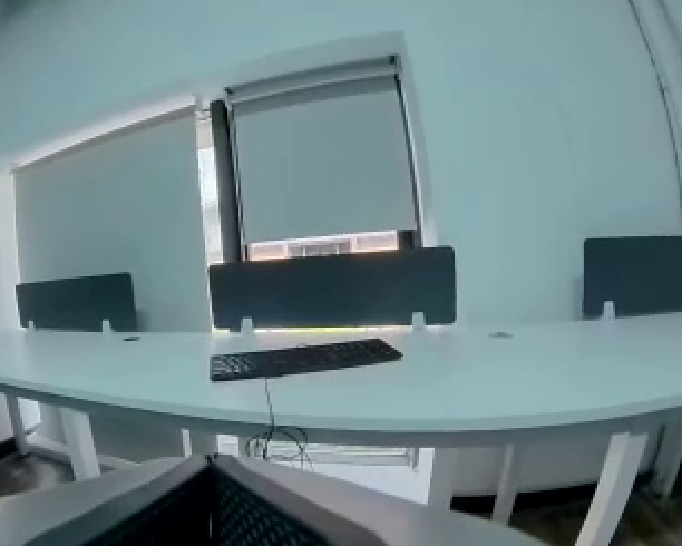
1. depth of the spot at (x=161, y=27)
The camera is 4 ft from the spot at (x=161, y=27).
2. Work out how far the spot at (x=45, y=208) is from the camera's viewpoint.
4 ft or so.
3. Please compute the straight-line distance between the spot at (x=45, y=208) and the spot at (x=308, y=123).
roughly 5 ft
